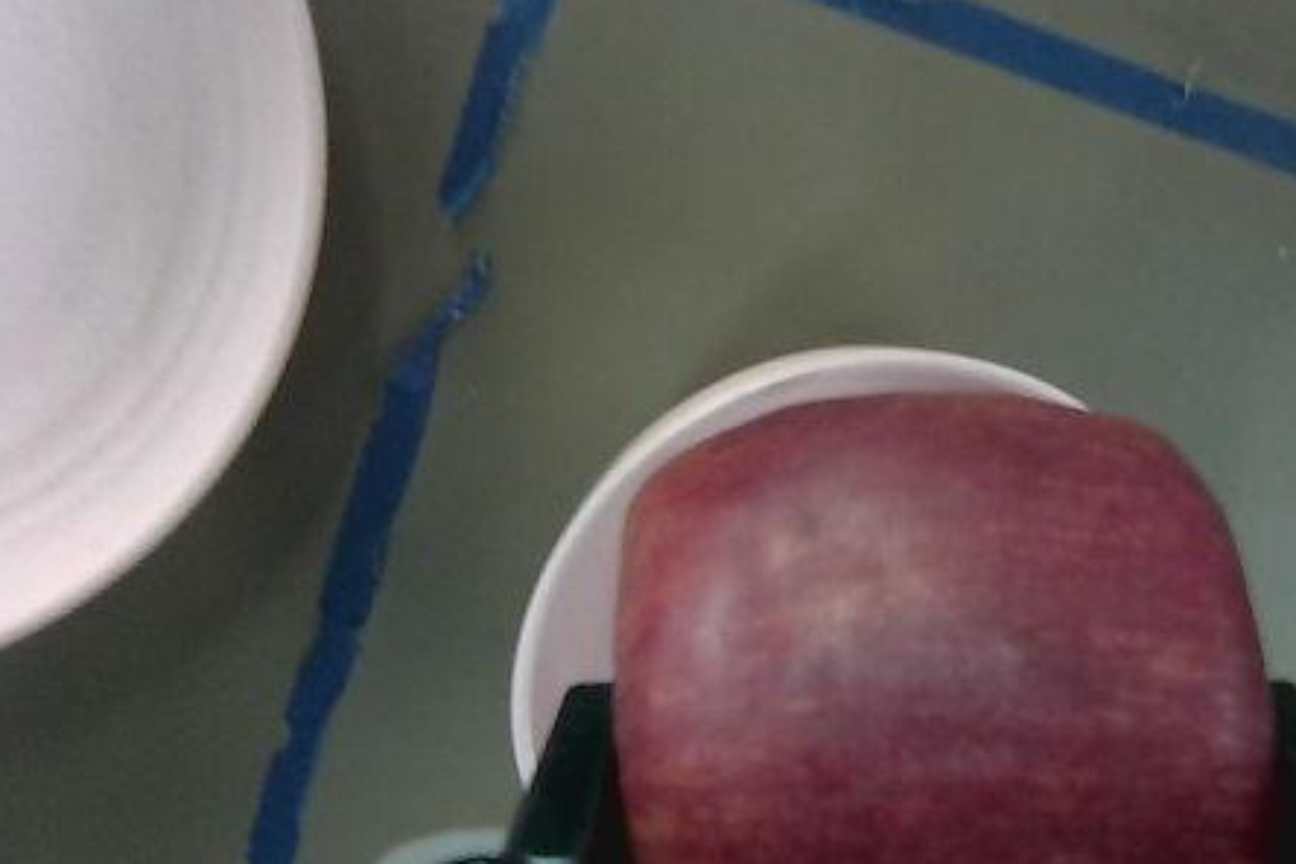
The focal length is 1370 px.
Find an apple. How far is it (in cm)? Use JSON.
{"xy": [947, 731], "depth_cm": 12.3}
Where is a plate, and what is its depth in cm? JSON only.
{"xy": [97, 112], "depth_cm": 23.1}
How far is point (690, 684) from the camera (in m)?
0.130
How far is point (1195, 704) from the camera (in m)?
0.128
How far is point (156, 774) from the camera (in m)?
0.270
